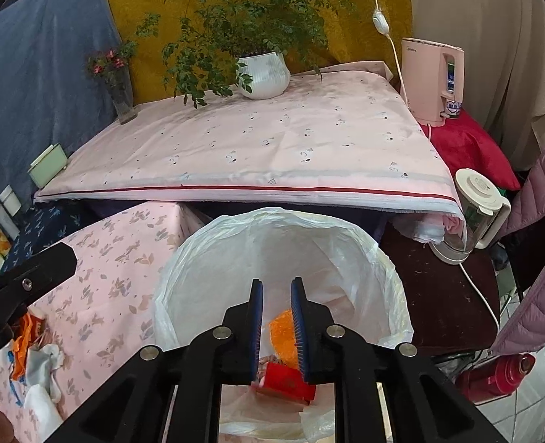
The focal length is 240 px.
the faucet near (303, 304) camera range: can't see any faucet
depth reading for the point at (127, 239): 13.5 inches
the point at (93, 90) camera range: 32.2 inches
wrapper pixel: (283, 335)
